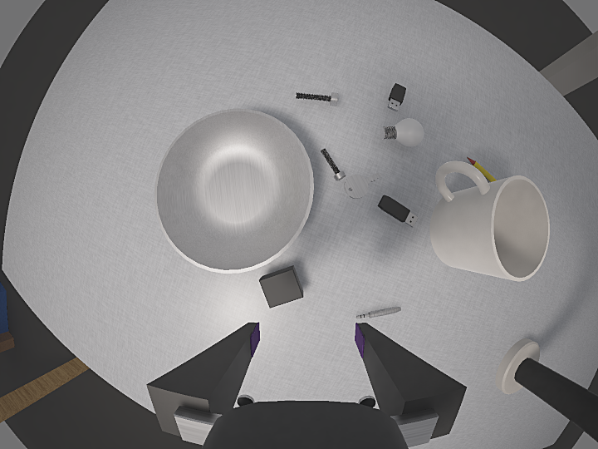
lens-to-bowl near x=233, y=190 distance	244 mm
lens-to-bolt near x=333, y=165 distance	240 mm
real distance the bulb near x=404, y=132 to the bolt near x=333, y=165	81 mm
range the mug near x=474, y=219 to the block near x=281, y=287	177 mm
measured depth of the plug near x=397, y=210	237 mm
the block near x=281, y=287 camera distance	221 mm
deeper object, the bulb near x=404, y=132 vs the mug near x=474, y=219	the bulb
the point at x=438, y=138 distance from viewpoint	248 mm
